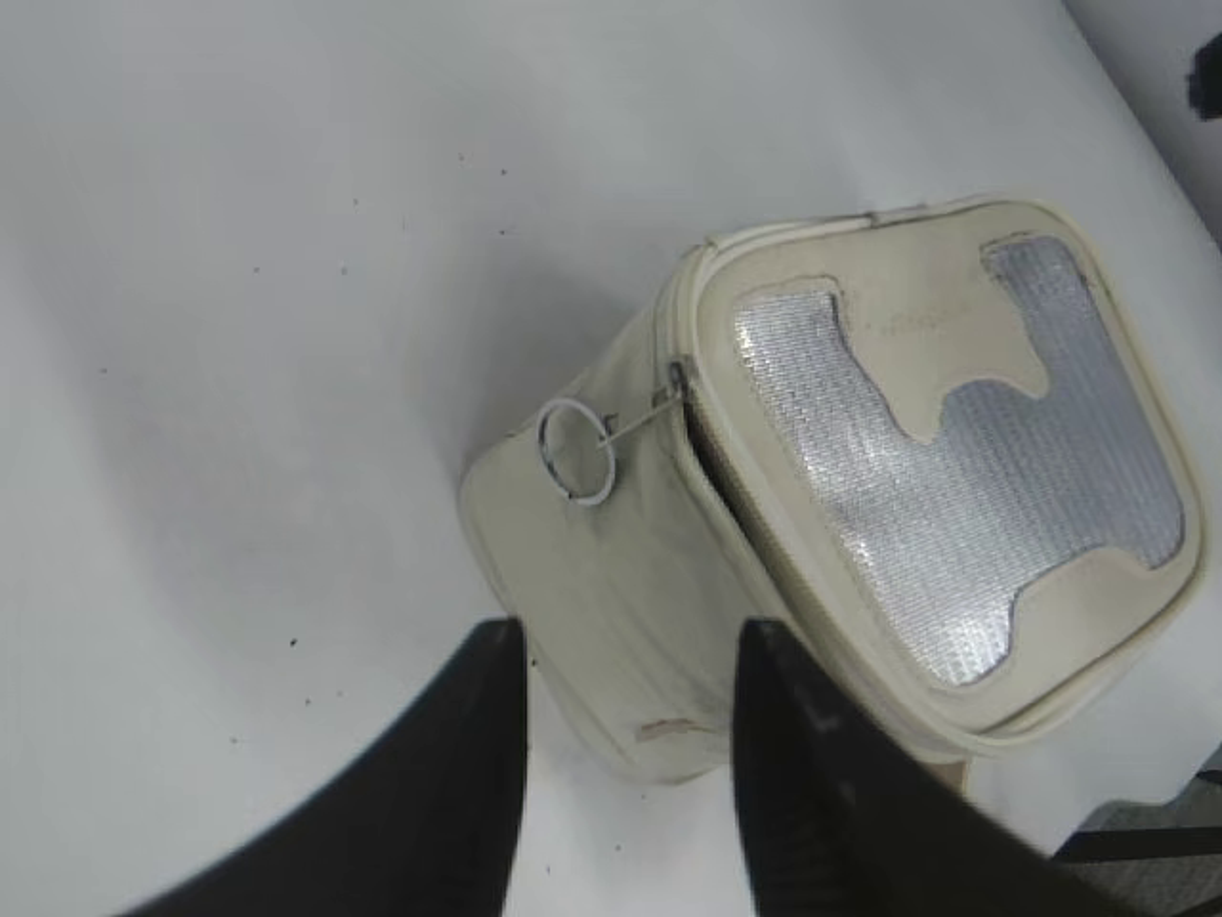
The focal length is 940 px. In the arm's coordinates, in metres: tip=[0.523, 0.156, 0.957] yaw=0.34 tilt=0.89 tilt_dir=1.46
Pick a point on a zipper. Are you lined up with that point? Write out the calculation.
Zipper: pixel (703, 425)
Going straight down, the gripper lands at: (309, 774)
Gap right in the picture: about 0.053 m
Gap up in the picture: about 0.072 m
Picture right, in the arm's axes = (cos(yaw), sin(yaw)) = (cos(0.34), sin(0.34)) = (0.943, 0.333)
Picture up, in the arm's axes = (-sin(yaw), cos(yaw)) = (-0.333, 0.943)
Move = gap right * picture right + gap up * picture up = 0.053 * (0.943, 0.333) + 0.072 * (-0.333, 0.943) = (0.026, 0.086) m
Target = tip + move = (0.523, 0.156) + (0.026, 0.086) = (0.549, 0.242) m
Distance to move = sqrt(0.026^2 + 0.086^2) = 0.090 m
Lined up (within 0.02 m)? 0.090 >= 0.02, so no
